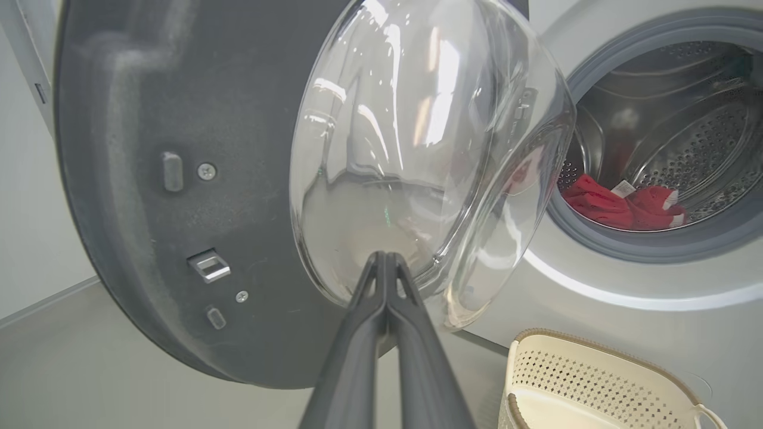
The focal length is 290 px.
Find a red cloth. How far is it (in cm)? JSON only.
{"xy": [589, 197], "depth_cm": 50.3}
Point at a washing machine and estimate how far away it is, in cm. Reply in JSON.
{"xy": [653, 292], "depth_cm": 43.6}
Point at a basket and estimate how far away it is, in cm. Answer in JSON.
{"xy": [581, 386], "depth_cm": 51.2}
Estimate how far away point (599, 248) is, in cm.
44.8
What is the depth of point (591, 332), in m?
0.497
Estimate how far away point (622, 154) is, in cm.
64.7
